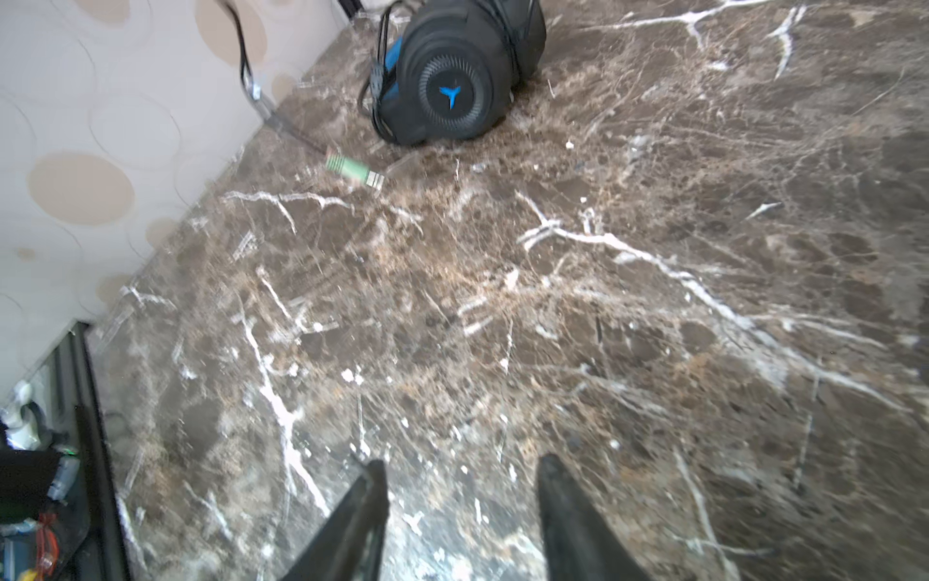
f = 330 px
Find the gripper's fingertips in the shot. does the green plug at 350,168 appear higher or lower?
higher
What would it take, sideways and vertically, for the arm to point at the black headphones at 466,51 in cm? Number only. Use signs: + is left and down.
(-0.5, -12.6)
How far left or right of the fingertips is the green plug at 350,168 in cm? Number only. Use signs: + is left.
13.3
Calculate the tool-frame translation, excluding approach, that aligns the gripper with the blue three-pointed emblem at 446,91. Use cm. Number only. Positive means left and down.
(1.1, -10.1)
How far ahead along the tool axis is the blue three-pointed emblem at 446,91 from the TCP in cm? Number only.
25.0
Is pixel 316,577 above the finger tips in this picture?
no
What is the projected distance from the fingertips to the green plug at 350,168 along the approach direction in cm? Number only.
35.3
